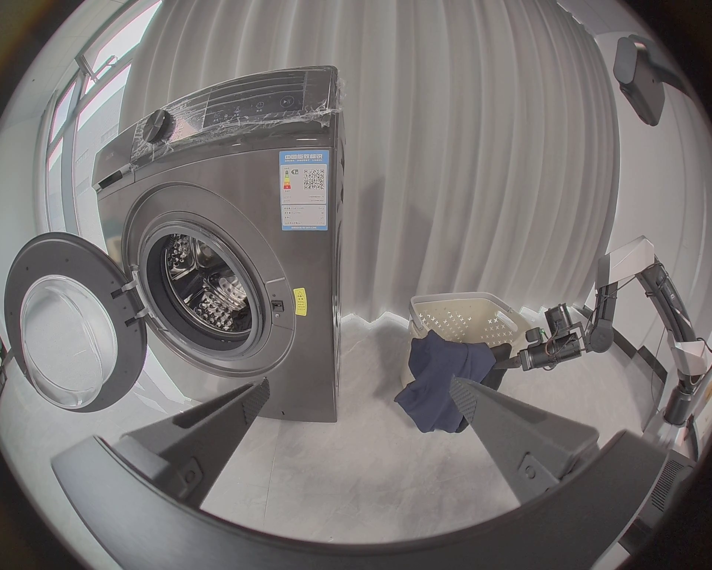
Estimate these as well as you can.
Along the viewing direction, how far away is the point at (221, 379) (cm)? 42.9 cm
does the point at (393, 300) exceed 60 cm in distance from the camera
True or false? true
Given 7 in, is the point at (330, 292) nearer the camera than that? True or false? false
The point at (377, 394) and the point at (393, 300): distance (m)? 0.534 m
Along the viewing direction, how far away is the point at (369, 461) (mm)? 437 mm
